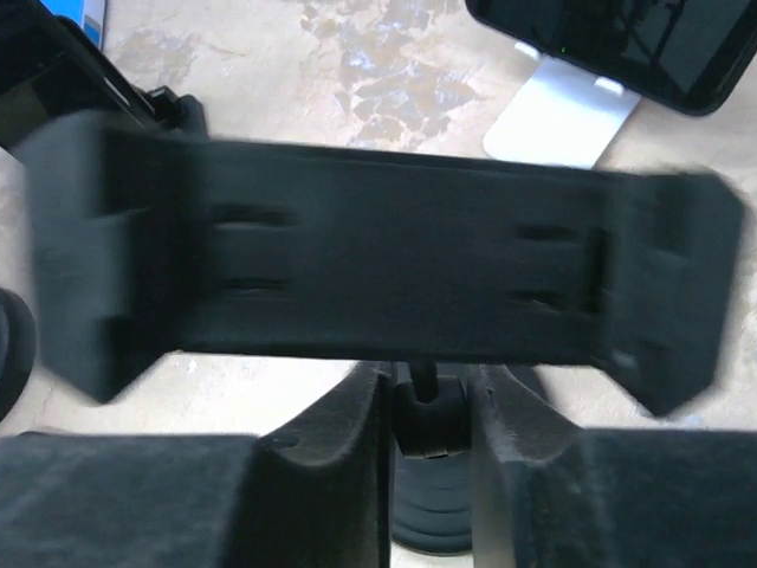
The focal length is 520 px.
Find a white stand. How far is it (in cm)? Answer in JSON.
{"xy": [560, 123], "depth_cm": 31.0}
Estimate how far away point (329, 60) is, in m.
0.368
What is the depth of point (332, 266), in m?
0.071
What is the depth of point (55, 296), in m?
0.061
